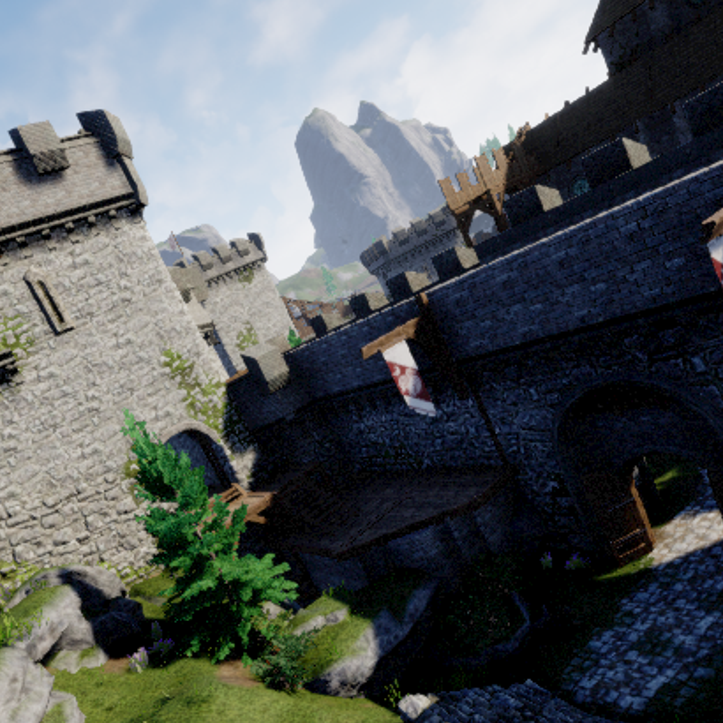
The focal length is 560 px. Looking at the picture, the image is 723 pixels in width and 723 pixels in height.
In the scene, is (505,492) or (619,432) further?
(505,492)

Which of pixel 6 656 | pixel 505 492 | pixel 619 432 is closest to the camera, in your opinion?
pixel 6 656

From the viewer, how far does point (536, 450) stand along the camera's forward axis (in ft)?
66.0

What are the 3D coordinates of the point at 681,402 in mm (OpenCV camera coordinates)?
(8414, 1230, 15933)

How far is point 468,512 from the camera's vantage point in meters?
19.5

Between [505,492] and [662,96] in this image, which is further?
[662,96]

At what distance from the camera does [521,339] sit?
1828cm

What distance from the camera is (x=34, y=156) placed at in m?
22.5

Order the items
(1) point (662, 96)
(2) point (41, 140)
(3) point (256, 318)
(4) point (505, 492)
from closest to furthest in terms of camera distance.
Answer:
(4) point (505, 492), (2) point (41, 140), (1) point (662, 96), (3) point (256, 318)

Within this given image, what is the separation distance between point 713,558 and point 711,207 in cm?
1079

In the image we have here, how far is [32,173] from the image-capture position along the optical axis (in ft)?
74.6

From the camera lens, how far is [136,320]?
24424mm

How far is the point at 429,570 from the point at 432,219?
199 ft

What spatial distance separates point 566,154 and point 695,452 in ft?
94.9

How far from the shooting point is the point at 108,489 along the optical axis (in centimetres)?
2189

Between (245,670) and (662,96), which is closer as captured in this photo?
(245,670)

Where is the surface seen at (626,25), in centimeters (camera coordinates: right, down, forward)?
(1589, -2010, 3939)

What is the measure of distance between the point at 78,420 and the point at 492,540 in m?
16.9

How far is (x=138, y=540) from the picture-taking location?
2184 centimetres

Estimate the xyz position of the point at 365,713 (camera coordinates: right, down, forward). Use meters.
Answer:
(0.12, 9.10, 13.61)

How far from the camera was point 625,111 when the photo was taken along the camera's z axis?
38265 millimetres

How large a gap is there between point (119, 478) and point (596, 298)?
18.8 meters

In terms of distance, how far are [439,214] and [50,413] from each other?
60657mm
